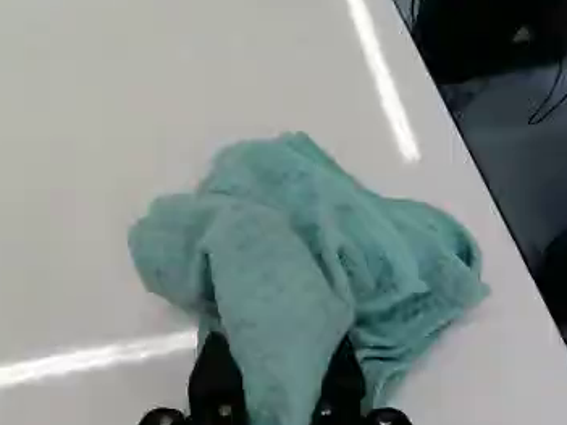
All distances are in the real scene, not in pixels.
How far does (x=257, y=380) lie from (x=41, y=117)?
0.841 feet

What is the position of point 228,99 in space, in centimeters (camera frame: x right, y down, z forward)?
(-3.9, -7.9, 28.1)

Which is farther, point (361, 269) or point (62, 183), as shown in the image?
point (62, 183)

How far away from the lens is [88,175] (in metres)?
0.254

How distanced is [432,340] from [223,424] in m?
0.126

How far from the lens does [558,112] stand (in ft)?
4.164

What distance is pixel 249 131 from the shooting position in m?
0.269

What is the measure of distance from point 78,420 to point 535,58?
1626mm

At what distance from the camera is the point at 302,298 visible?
13.9 centimetres

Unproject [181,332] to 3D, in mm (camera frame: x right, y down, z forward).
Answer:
(-57, 66, 207)

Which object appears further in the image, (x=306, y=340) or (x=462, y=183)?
(x=462, y=183)

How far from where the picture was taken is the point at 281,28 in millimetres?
312

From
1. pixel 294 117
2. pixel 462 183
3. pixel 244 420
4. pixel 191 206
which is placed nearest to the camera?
pixel 244 420

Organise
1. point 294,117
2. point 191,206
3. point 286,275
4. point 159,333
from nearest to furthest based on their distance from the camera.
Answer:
point 286,275
point 191,206
point 159,333
point 294,117

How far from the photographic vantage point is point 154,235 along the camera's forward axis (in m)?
0.168

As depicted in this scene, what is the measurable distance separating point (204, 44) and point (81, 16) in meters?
0.107

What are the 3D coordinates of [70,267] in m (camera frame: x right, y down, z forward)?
(-0.128, 0.033, 0.225)

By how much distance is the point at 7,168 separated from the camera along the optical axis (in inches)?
10.14

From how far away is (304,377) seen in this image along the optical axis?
12.3cm

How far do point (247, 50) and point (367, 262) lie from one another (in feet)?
0.655

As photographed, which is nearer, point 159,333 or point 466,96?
point 159,333

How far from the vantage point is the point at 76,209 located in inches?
9.57

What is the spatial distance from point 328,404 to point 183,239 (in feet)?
0.285
